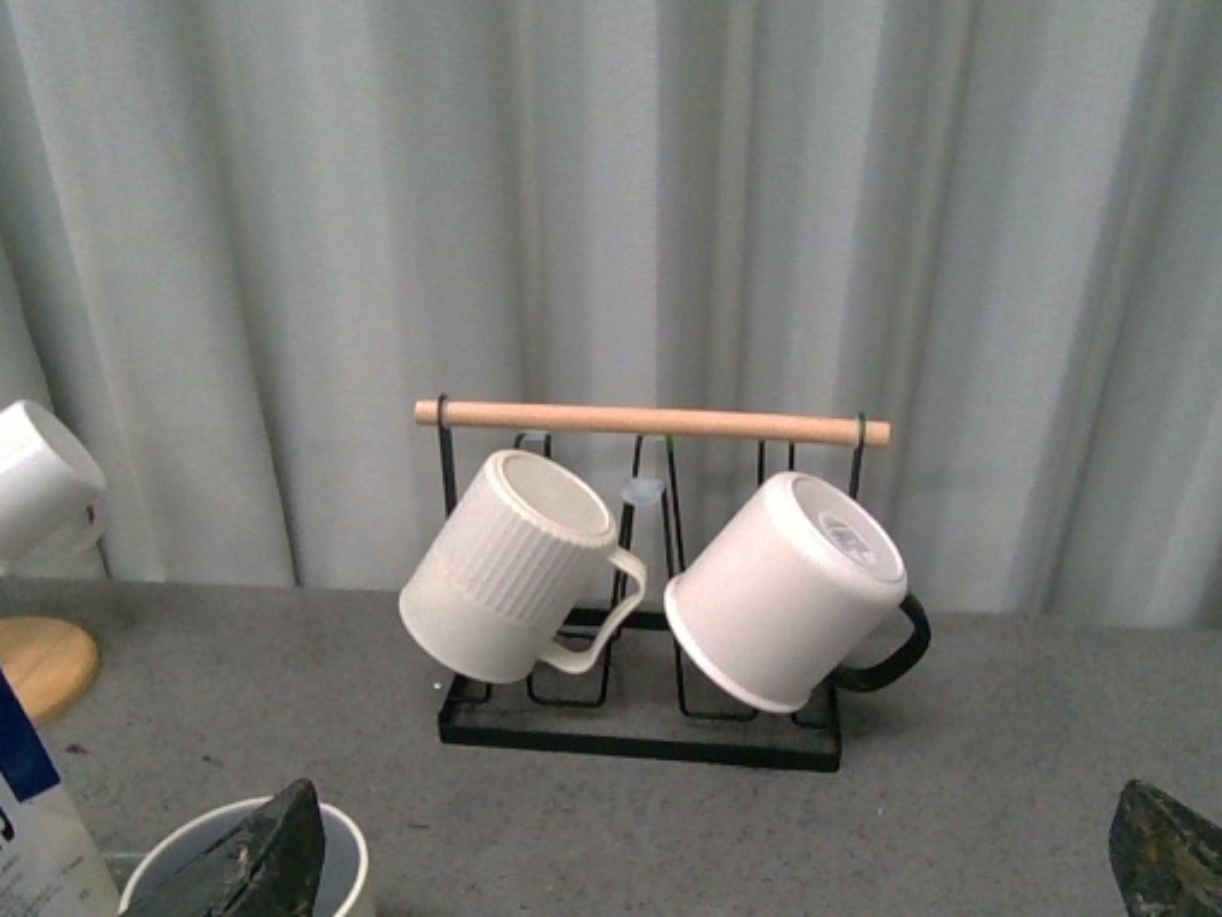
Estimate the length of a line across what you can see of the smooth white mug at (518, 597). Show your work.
True span ≈ 11.3 cm
Edges: (469, 674), (590, 489)
Span in the image = √((590 − 469)² + (674 − 489)²) = 221 px
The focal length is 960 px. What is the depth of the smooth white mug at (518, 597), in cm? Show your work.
Depth = focal length × true span ÷ span in the image = 960 × 11.3 ÷ 221 = 49.1 cm
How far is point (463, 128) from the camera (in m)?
0.538
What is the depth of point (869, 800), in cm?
50.4
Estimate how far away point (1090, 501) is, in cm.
67.0
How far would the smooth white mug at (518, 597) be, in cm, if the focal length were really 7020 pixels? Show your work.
Depth = focal length × true span ÷ span in the image = 7020 × 11.3 ÷ 221 = 358.9 cm
